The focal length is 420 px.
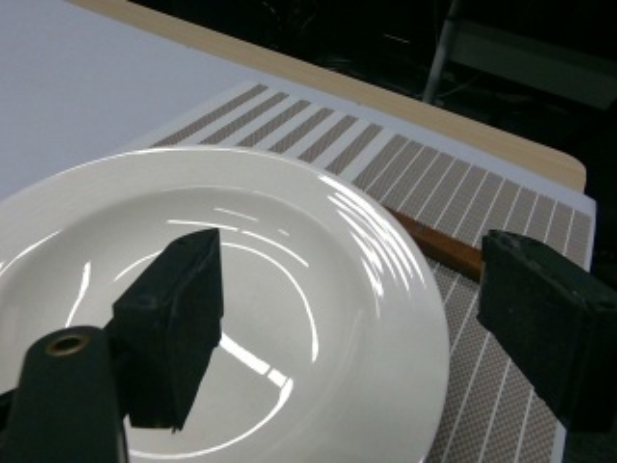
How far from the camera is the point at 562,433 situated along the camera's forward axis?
176 millimetres

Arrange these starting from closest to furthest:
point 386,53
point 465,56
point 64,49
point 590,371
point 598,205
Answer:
1. point 590,371
2. point 64,49
3. point 598,205
4. point 465,56
5. point 386,53

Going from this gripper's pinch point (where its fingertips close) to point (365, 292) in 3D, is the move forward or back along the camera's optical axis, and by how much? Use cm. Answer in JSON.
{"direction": "forward", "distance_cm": 7.3}

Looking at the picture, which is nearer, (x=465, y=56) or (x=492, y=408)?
(x=492, y=408)

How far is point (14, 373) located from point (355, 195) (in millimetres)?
166

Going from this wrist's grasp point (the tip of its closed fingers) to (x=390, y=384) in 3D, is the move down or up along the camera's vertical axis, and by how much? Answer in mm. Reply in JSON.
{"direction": "down", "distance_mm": 47}

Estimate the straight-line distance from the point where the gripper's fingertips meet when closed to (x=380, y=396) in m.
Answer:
0.06

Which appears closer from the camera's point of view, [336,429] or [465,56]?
[336,429]

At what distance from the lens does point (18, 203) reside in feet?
0.65

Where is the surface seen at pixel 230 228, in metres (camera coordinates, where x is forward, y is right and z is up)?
(0.225, -0.042, 0.002)

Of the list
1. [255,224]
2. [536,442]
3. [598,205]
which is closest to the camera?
[536,442]

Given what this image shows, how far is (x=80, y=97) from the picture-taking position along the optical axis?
0.34 meters

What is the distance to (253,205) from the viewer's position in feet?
0.75

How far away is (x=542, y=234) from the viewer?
0.27 meters

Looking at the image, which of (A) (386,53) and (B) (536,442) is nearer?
(B) (536,442)

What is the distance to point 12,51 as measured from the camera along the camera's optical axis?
0.40 metres

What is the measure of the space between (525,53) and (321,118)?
1.33m

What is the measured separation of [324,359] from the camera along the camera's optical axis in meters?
0.17

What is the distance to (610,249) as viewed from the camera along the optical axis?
26.89 inches

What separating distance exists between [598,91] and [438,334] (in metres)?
1.49

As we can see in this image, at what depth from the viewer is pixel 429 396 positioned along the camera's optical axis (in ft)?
0.47

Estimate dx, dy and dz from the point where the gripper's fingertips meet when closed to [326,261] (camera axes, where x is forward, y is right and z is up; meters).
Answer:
(0.092, -0.002, -0.006)

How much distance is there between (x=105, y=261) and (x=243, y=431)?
0.11 metres

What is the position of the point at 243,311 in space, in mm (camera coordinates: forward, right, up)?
(196, -30, -37)

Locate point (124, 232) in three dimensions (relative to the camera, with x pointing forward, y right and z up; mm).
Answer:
(213, -93, -1)

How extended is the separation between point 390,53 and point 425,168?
1669mm

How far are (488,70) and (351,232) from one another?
150.3cm
